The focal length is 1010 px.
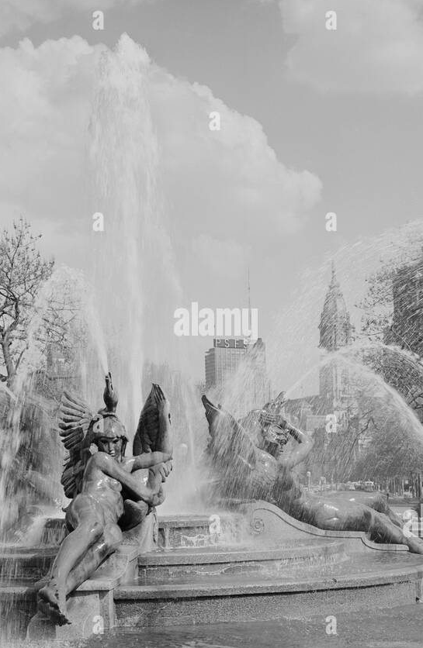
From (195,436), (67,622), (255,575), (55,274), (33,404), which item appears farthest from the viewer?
(55,274)

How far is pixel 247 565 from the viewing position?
39.9ft

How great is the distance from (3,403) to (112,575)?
2335 cm

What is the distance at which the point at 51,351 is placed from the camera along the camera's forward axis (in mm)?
33982

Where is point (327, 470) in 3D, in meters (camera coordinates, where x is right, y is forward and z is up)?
(7.22, 62.81, -9.14)

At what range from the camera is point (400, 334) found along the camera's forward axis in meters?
33.9

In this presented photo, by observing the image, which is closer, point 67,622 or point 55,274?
point 67,622

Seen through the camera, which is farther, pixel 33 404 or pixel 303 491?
pixel 33 404

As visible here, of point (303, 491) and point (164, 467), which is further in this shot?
point (303, 491)

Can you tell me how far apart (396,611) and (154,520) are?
10.3 ft

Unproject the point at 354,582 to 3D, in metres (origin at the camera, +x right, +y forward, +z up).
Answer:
(1.67, 11.73, -3.03)

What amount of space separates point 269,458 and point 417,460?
80.9 ft

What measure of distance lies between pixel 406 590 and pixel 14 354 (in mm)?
22997

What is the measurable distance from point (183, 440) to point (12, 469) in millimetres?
4964

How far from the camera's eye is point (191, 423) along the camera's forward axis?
821 inches

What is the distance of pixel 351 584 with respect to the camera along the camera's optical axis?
38.3 ft

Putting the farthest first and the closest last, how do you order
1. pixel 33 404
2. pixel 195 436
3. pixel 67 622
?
pixel 195 436, pixel 33 404, pixel 67 622

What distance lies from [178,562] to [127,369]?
8.08 meters

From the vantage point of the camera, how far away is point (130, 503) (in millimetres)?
11649

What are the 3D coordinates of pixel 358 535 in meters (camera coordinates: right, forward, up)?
(2.16, 14.71, -3.11)

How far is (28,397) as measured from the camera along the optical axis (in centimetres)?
1764

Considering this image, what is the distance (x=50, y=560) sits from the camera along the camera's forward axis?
38.8 feet

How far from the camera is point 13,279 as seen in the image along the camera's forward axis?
3480cm
